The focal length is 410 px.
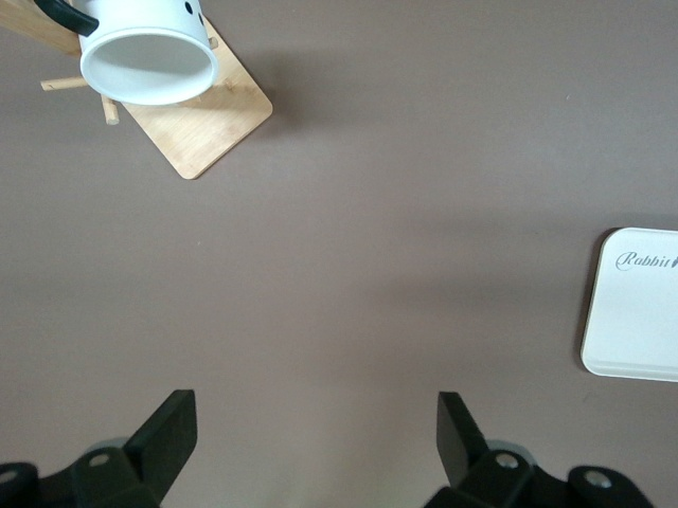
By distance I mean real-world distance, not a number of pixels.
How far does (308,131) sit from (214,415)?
45.9 cm

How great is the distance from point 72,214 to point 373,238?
0.439 meters

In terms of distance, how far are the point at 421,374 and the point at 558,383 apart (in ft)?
0.689

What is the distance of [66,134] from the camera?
573mm

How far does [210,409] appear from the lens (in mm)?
645

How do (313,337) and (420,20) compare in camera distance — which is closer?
(420,20)

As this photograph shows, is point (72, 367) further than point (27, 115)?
Yes

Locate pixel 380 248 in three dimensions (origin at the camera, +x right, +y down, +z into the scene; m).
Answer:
(0.055, -0.015, 0.590)

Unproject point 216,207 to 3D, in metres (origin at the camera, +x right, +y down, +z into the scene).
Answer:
(-0.180, -0.072, 0.586)

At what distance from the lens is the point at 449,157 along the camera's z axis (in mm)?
564

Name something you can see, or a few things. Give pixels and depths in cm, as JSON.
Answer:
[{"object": "cup", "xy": [148, 64], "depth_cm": 32.7}]

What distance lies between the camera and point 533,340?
0.608m

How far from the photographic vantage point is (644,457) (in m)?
0.638

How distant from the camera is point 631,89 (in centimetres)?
54.1

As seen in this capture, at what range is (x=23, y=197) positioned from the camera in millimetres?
590

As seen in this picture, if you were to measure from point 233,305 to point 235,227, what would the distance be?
118mm

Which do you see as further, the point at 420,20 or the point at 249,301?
the point at 249,301

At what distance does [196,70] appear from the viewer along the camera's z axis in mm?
332
